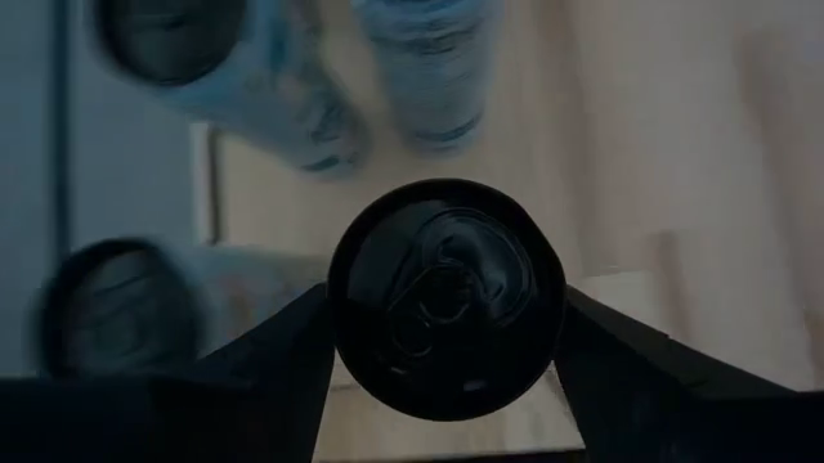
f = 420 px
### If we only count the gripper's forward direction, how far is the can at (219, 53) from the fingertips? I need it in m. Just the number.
0.048

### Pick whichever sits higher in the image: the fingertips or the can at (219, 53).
the can at (219, 53)

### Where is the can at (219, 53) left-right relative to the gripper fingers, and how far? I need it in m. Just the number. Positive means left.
0.073

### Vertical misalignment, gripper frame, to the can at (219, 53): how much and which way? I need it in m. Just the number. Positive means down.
-0.065

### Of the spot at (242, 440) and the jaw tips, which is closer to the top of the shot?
the jaw tips

